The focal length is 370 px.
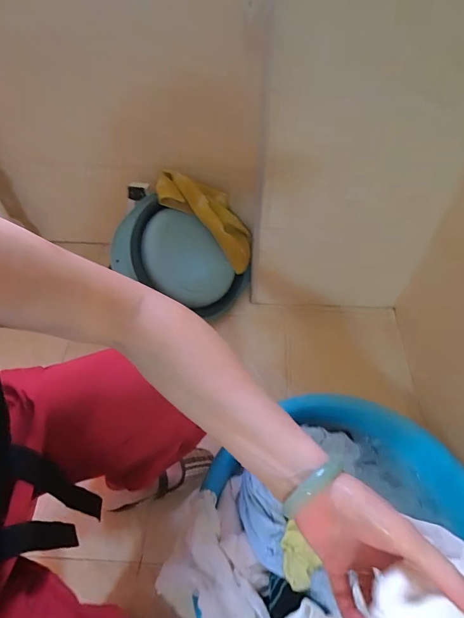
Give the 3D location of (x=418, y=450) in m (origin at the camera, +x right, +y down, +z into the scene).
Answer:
(0.344, 0.261, 0.679)

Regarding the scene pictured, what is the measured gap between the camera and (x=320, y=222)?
817mm

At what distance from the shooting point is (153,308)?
1.098 ft

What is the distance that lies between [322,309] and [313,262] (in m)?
0.172

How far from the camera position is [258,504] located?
609 millimetres

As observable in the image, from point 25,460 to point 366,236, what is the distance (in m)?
0.737

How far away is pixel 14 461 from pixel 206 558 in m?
0.337

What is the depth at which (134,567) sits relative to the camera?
0.708m

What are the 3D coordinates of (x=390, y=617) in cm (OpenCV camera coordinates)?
(10.2, 19.8, 23.6)

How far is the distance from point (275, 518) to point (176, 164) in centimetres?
79.8

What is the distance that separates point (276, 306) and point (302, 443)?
757 mm

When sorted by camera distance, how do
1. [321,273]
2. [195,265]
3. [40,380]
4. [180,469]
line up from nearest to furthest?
1. [40,380]
2. [180,469]
3. [321,273]
4. [195,265]

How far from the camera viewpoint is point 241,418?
0.311m

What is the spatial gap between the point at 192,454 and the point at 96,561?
26.3 cm

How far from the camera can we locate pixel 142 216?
0.993 meters

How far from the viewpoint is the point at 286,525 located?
59.0 centimetres

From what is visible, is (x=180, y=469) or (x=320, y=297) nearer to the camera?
(x=180, y=469)

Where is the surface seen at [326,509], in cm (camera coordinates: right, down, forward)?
(7.2, 15.4, 28.2)

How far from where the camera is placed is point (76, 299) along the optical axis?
287mm

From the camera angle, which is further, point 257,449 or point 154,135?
point 154,135

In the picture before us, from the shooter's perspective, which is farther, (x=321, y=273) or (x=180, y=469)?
(x=321, y=273)

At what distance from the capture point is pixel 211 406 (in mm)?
319

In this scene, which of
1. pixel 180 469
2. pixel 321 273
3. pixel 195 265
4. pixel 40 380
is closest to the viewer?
pixel 40 380
